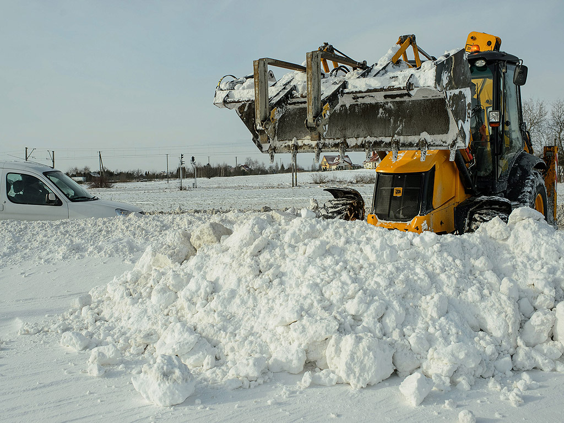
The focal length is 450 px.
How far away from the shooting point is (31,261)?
22.4 feet

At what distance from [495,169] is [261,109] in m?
3.72

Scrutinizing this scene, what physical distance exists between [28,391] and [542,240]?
4.55 m

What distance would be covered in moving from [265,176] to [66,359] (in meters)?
40.7

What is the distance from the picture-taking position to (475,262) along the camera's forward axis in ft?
13.5

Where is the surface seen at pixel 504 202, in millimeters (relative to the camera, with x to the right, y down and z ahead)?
(2860, -110, 5844)

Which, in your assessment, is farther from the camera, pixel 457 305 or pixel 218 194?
pixel 218 194

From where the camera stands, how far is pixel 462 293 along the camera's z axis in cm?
385

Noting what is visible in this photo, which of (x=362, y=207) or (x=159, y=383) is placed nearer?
(x=159, y=383)

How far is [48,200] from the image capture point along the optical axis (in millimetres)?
9016

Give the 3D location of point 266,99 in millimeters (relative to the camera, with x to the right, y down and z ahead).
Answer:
(-199, -1419, 5746)

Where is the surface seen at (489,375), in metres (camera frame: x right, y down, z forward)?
(1.53, 1.21, 3.34)

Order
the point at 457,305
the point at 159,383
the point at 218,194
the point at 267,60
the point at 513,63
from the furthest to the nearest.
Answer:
the point at 218,194 > the point at 513,63 > the point at 267,60 > the point at 457,305 > the point at 159,383

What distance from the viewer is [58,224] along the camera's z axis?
832 cm

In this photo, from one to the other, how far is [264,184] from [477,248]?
99.2ft

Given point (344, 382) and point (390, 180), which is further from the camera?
point (390, 180)

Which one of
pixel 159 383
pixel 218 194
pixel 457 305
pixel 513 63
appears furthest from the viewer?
pixel 218 194

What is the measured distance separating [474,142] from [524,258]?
10.3ft

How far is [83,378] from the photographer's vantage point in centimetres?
340

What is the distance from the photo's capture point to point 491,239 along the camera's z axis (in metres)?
4.53

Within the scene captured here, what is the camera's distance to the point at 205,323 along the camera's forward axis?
153 inches

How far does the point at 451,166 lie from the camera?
6.36 m

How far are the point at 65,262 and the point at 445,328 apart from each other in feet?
17.9
